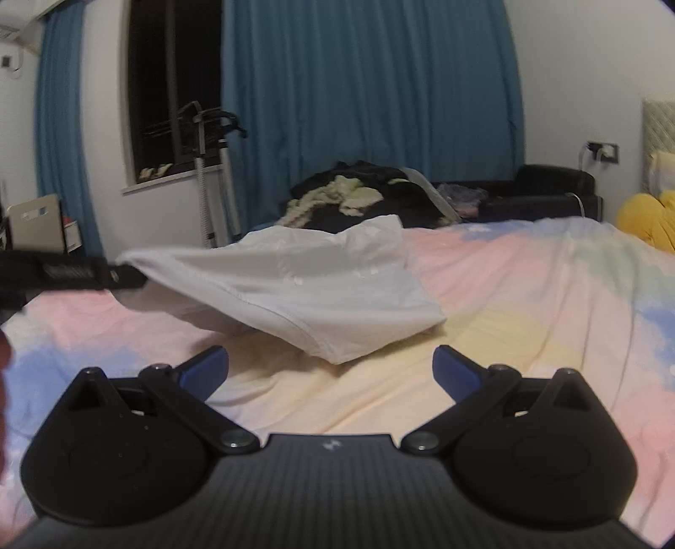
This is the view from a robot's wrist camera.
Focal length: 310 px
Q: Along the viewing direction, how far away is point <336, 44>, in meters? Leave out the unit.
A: 1.335
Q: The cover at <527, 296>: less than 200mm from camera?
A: no
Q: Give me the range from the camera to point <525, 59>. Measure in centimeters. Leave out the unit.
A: 125.7
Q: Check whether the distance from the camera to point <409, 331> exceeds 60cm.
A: no
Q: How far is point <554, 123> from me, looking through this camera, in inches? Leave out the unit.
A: 48.4
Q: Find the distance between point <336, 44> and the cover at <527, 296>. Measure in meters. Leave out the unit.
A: 1.584
